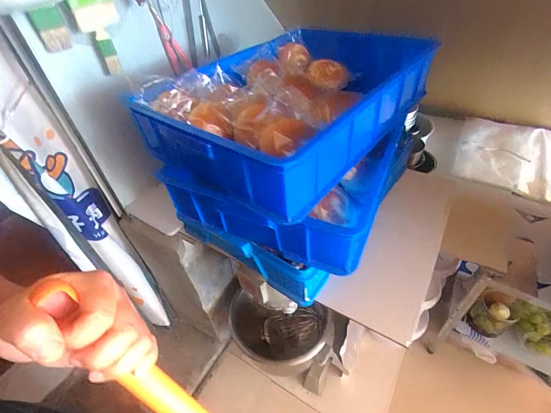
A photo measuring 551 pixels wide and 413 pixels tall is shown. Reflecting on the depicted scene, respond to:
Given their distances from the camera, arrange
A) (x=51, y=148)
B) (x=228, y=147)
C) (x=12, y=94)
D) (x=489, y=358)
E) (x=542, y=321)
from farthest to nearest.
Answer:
(x=489, y=358), (x=542, y=321), (x=51, y=148), (x=12, y=94), (x=228, y=147)

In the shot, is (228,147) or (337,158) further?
(337,158)

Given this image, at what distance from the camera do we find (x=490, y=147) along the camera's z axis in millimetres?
1228

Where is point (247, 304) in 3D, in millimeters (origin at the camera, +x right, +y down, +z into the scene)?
(-107, 373, 1099)

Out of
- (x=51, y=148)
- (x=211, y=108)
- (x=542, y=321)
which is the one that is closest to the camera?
(x=211, y=108)

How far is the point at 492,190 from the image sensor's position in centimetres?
106.7

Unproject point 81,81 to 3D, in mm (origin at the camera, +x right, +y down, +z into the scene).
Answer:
(-477, -307, 710)

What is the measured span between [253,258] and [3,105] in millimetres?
654

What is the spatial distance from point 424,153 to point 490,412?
0.998 m

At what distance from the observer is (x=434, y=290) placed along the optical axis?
103.9 cm

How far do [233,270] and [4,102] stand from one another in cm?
79.4

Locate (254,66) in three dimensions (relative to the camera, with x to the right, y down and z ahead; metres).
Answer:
(-0.053, -0.357, 0.737)

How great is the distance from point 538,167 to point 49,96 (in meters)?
1.606

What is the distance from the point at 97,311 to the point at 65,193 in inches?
28.06

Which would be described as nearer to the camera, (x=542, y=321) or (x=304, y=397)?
(x=542, y=321)

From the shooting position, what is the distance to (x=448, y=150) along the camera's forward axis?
4.009 feet

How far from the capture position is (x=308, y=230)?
457 mm

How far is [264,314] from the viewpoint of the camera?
3.574 feet

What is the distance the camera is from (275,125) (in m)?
0.479

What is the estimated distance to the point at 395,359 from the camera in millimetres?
1137

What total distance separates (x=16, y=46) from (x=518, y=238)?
4.667 feet

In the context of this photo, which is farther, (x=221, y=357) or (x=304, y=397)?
(x=221, y=357)

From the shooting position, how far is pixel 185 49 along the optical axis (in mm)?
902
